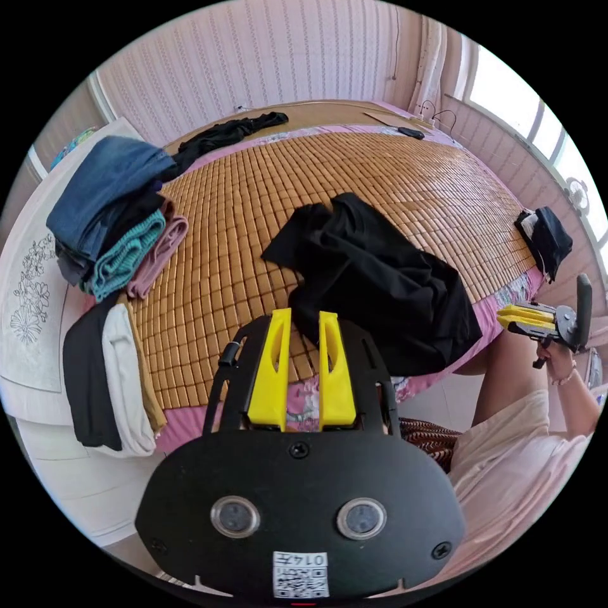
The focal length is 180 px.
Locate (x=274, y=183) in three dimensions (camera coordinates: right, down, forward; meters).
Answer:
(-0.100, -0.397, 0.473)

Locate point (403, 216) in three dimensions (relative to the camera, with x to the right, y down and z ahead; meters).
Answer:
(0.271, -0.260, 0.417)

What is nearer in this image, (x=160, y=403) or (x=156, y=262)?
(x=160, y=403)

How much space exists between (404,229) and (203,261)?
0.53 metres

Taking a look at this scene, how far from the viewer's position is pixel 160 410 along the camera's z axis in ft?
0.95

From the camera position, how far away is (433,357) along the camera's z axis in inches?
11.58

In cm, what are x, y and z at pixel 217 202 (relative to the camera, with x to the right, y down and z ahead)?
(-28.4, -34.1, 46.9)

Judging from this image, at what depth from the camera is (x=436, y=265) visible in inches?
13.32

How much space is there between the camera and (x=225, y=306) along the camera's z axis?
0.35 meters

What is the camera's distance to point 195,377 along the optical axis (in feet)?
1.03

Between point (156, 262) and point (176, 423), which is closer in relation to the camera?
point (176, 423)

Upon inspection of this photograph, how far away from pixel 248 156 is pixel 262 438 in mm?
891

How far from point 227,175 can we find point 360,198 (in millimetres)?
503

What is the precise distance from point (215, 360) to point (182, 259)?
301 mm

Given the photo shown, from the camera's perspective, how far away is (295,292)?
0.35 m

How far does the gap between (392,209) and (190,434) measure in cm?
76.7

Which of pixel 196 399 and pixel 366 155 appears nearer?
pixel 196 399

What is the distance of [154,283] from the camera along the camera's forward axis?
394 mm

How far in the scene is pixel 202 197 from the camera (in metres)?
0.49

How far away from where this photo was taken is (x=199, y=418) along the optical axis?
0.29 metres

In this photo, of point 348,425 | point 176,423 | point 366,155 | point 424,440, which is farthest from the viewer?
point 366,155

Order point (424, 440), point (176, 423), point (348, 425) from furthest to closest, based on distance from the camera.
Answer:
point (424, 440)
point (176, 423)
point (348, 425)

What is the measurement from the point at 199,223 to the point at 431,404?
1.32 metres
